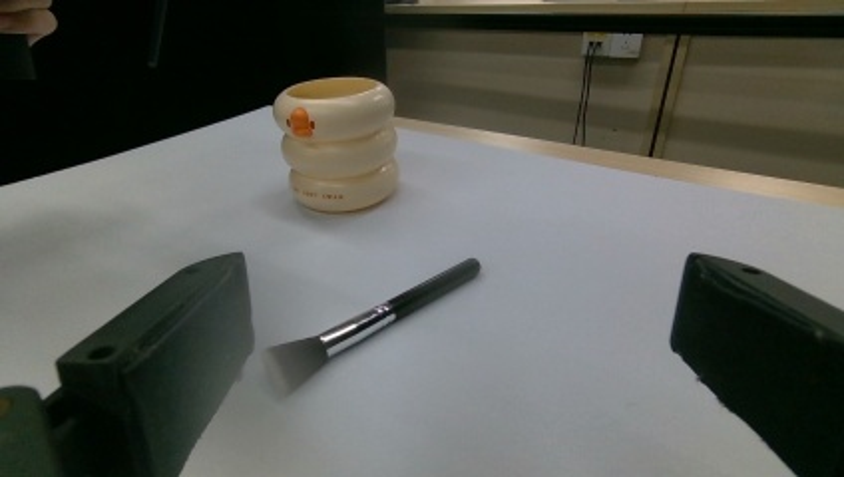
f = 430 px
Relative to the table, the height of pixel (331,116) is 0.088 meters.
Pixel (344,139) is 0.068 meters above the table.
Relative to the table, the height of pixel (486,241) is 0.000 meters.
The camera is 0.179 meters above the table.
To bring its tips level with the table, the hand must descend 0.114 meters.
